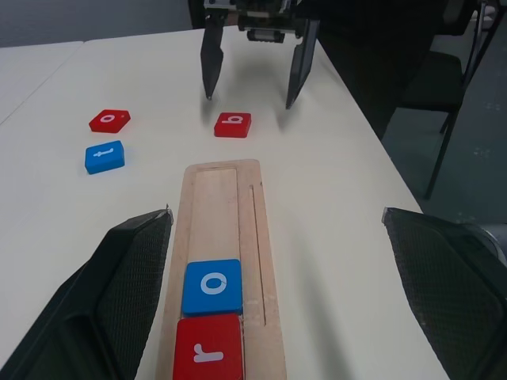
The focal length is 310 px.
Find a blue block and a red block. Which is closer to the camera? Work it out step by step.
Blue block: at (211, 285), depth ~ 15.7 cm
Red block: at (208, 340), depth ~ 13.6 cm
Depths: 13.6 < 15.7
Closer: red block
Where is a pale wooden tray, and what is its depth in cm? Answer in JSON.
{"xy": [223, 221], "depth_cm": 20.0}
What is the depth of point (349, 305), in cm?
16.1
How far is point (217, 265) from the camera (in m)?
0.167
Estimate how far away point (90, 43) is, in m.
0.509
